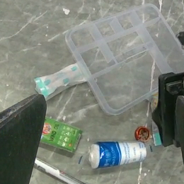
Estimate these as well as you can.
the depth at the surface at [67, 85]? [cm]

approx. 43.3 cm

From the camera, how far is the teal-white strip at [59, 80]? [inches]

approx. 16.7 in

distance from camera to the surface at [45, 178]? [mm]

approx. 396 mm

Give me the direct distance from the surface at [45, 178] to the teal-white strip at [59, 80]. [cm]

approx. 13.9 cm

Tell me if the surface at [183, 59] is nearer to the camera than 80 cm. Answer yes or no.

yes

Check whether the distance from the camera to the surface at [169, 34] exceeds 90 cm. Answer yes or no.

no

